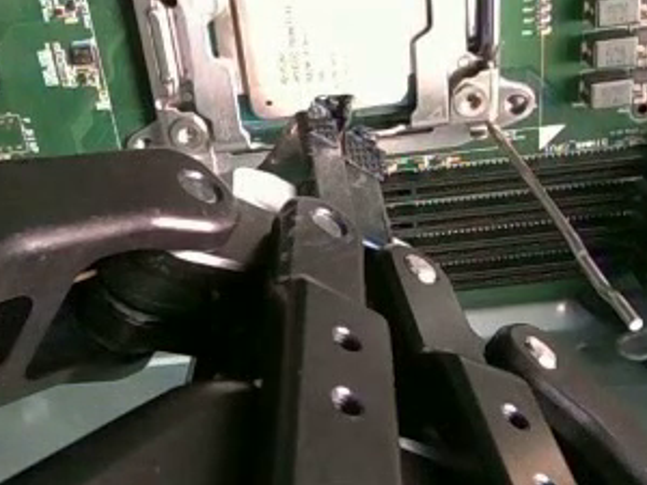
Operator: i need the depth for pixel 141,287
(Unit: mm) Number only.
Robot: 109
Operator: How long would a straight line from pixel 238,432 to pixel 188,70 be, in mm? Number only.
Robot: 130
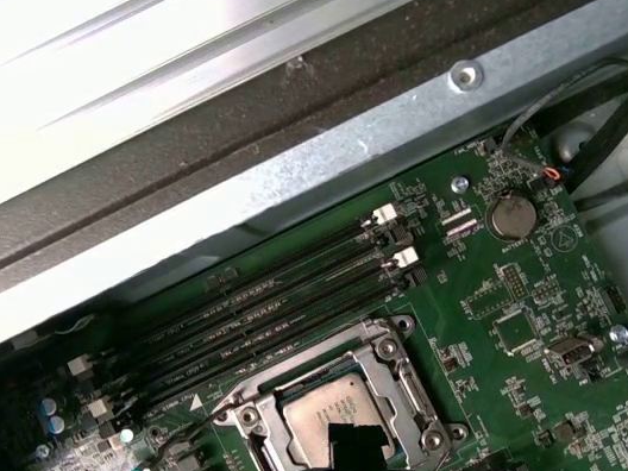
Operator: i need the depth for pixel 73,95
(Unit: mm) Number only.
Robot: 238
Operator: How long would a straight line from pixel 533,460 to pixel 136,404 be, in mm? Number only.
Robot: 185
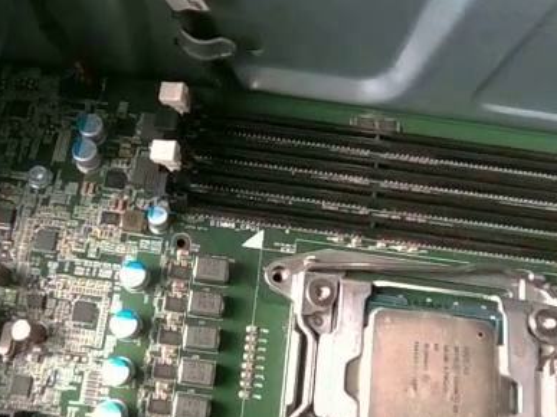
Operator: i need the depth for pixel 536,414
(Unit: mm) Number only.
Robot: 171
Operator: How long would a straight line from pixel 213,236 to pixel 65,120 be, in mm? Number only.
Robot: 65
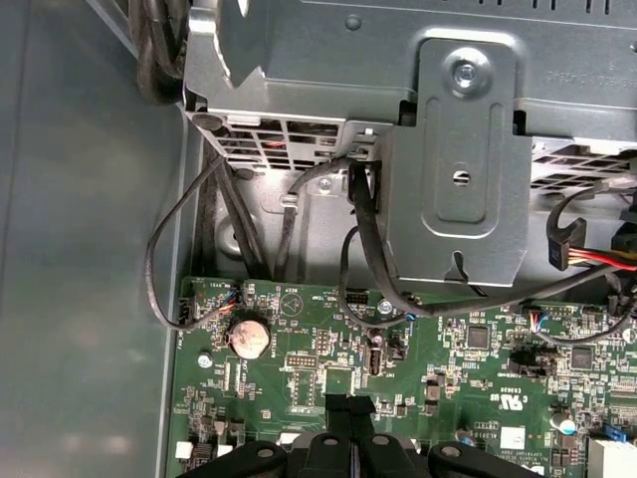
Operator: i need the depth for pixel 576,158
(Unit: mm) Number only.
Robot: 159
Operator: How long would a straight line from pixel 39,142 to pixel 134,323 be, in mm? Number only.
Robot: 89
